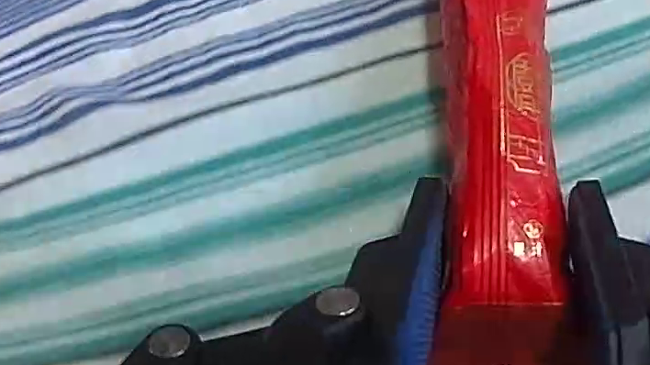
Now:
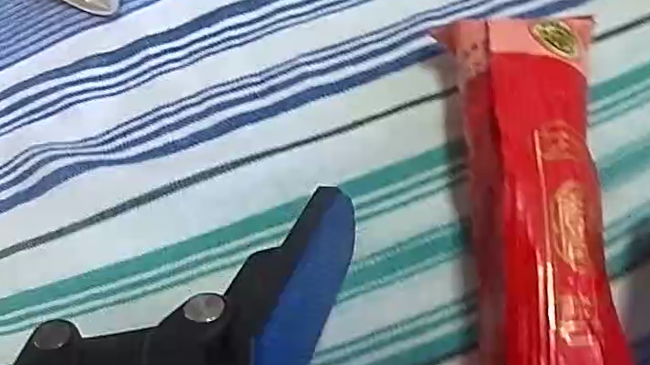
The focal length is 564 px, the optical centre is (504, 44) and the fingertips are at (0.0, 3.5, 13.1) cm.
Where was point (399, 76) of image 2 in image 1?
[381, 34]
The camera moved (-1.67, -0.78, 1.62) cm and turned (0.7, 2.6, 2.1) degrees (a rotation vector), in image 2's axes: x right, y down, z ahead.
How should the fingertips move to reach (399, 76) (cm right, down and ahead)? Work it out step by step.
Match in image 1: (381, 34)
Lens distortion: small
With the camera's turn undone = (381, 34) rotated by (-0.7, -2.6, -2.1) degrees = (354, 46)
Shift in x = 354 − 399 = -45 px
Pixels from centre = 354 − 504 = -150 px
Depth = (focal length × move right − pixels from centre × move ahead) ÷ shift = (564 × (-1.67) − (-150) × 1.62) ÷ (-45) = (-941.88 − (-243)) ÷ (-45) = -698.88 ÷ (-45) = 15.5 cm
Right of the camera = (x − centre x) × depth ÷ focal length = (399 − 504) × 15.5 ÷ 564 = -2.9 cm
Down from the camera = (y − centre y) × depth ÷ focal length = (76 − 44) × 15.5 ÷ 564 = 0.9 cm
From the fingertips = (right, down, depth) − fingertips = (-2.9, 0.9, 15.5) − (0.0, 3.5, 13.1) = (-2.9, -2.6, 2.4) cm
Would closing now pinch that exact spot? no
